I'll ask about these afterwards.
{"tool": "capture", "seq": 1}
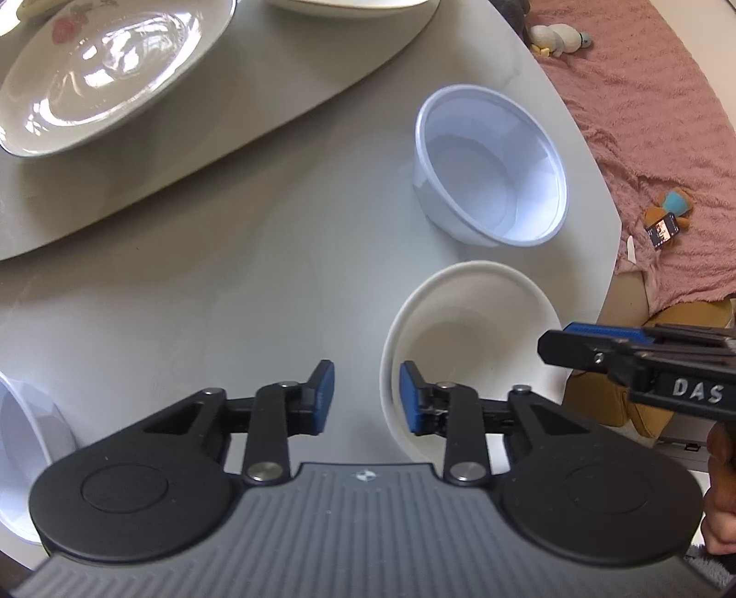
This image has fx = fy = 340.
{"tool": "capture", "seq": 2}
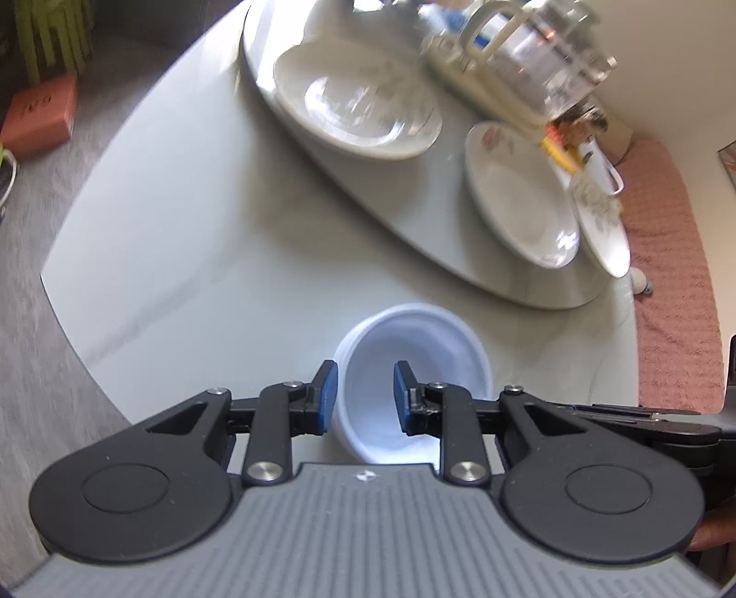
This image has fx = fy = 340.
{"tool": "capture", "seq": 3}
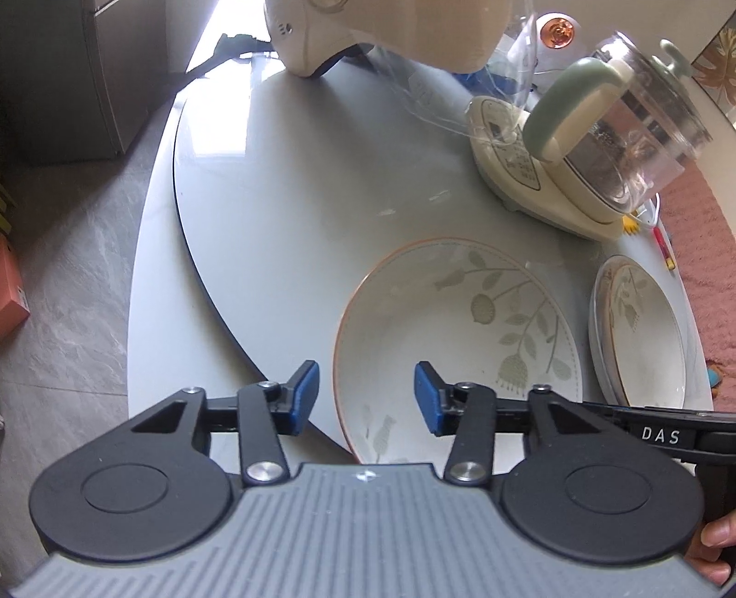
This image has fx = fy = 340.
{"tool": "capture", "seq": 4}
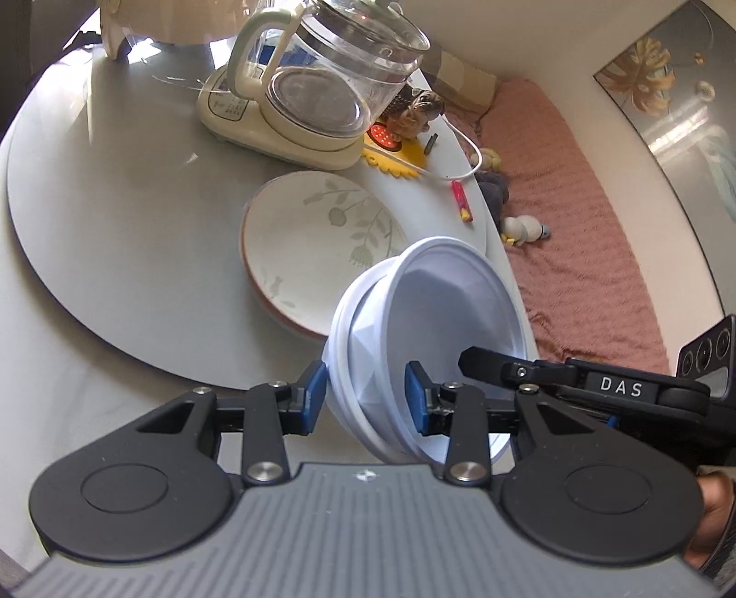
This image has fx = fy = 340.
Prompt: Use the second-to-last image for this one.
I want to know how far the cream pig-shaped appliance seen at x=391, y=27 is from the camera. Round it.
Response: The camera sees the cream pig-shaped appliance seen at x=391, y=27 at a depth of 0.21 m.

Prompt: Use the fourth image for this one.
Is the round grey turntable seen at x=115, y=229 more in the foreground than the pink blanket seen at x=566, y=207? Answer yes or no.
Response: Yes.

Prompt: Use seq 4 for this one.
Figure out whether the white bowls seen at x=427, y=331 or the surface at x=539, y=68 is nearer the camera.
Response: The nearer to the camera, of the surface at x=539, y=68 and the white bowls seen at x=427, y=331, is the white bowls seen at x=427, y=331.

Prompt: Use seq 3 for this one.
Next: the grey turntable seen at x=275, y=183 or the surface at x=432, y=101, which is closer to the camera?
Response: Of the grey turntable seen at x=275, y=183 and the surface at x=432, y=101, the shallower in depth is the grey turntable seen at x=275, y=183.

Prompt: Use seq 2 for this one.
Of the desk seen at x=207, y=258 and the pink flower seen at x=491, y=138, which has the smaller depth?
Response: Between the pink flower seen at x=491, y=138 and the desk seen at x=207, y=258, the nearer to the camera turns out to be the desk.

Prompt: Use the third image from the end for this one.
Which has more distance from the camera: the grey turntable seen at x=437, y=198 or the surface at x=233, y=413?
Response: Given the surface at x=233, y=413 and the grey turntable seen at x=437, y=198, the farther one from the lens is the grey turntable seen at x=437, y=198.

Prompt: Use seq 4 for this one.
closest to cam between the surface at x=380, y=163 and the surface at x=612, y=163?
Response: Comparing the surface at x=380, y=163 and the surface at x=612, y=163, the smaller distance from the camera belongs to the surface at x=380, y=163.

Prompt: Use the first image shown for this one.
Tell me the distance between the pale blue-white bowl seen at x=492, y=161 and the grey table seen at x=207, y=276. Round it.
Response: The vector from the pale blue-white bowl seen at x=492, y=161 to the grey table seen at x=207, y=276 has a length of 0.20 m.

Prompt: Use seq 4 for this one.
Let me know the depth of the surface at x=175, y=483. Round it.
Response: Seen from the camera, the surface at x=175, y=483 lies at a depth of 0.05 m.

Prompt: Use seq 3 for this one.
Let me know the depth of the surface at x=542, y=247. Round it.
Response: Along the camera's viewing axis, the surface at x=542, y=247 is 0.30 m out.

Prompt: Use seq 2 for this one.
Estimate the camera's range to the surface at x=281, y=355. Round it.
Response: Along the camera's viewing axis, the surface at x=281, y=355 is 0.25 m out.

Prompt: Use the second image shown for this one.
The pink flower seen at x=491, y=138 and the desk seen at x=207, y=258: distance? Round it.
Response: Taking depth into account, the pink flower seen at x=491, y=138 and the desk seen at x=207, y=258 are 0.34 m apart.

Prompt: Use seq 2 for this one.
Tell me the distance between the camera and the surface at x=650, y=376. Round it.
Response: From where the picture was taken, the surface at x=650, y=376 is about 1.07 m away.

